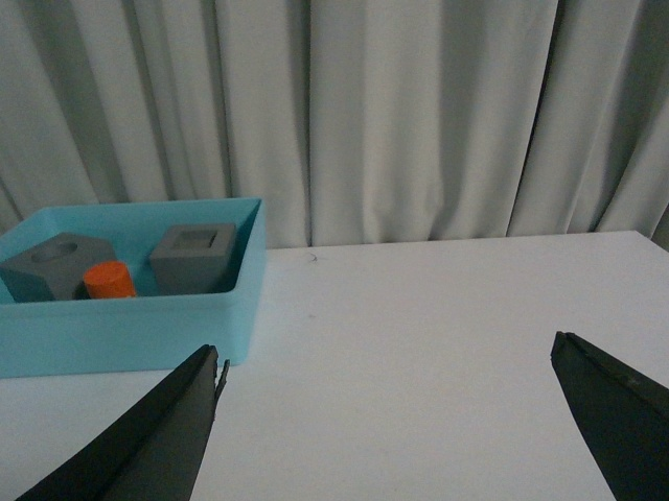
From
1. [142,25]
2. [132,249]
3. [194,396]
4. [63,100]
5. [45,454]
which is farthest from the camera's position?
[132,249]

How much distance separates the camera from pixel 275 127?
57.2 centimetres

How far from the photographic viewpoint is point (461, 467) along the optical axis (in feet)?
1.162

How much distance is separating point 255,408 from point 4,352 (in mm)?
271

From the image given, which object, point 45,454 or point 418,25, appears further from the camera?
point 418,25

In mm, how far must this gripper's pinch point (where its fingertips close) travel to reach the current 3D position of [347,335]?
406

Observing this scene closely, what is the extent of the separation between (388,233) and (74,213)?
0.475 m

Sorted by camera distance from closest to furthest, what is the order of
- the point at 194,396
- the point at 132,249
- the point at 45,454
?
the point at 194,396
the point at 45,454
the point at 132,249

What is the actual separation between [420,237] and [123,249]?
468 mm

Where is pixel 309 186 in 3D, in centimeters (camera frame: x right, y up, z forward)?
(-3.8, 10.5, 63.1)

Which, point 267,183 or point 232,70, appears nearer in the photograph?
point 232,70

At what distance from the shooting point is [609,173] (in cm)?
64.6

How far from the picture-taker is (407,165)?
0.614 metres

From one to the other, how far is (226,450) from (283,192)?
373 mm

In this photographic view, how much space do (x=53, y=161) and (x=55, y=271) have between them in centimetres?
19.8

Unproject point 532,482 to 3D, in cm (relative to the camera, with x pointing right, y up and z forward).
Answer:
(16.4, -18.9, 34.2)

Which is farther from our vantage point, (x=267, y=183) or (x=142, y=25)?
(x=267, y=183)

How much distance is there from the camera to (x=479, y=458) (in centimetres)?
36.0

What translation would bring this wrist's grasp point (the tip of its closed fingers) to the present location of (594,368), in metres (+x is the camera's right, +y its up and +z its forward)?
(0.046, -0.001, -0.015)

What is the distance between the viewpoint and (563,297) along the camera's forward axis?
0.552 metres

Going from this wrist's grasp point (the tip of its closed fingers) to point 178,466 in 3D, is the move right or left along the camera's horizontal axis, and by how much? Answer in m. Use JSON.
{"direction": "left", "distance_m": 0.038}

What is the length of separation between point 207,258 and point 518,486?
0.389m

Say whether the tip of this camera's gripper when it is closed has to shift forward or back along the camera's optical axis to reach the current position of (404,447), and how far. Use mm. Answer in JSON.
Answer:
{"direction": "forward", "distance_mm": 271}

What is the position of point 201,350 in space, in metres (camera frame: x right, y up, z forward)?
(-0.031, -0.022, 0.095)

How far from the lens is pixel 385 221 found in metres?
0.678

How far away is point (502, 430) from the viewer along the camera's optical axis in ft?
1.260

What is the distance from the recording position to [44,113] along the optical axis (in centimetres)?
54.5
